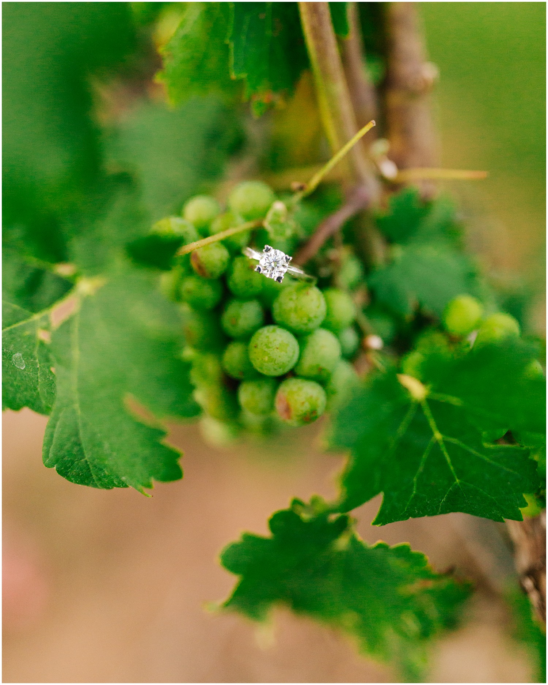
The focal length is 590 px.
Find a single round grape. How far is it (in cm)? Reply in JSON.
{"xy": [318, 355], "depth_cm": 13.5}
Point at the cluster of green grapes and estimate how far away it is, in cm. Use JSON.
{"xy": [257, 321], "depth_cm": 13.8}
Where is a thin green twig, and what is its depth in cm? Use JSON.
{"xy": [331, 164], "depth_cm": 12.9}
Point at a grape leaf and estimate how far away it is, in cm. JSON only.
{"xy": [109, 379], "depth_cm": 15.0}
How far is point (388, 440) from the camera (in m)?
0.137
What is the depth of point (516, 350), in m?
0.131
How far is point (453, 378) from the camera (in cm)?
13.5
